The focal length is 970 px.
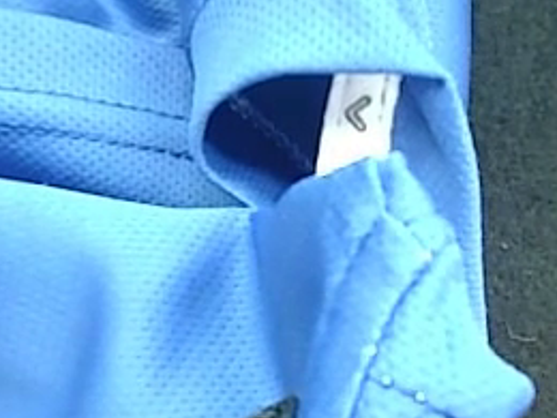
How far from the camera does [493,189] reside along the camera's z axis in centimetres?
19.1

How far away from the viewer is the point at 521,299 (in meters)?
0.19

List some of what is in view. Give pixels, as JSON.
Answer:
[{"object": "shirt", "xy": [16, 266]}]

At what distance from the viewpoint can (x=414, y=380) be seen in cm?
11.6

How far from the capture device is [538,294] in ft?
0.63
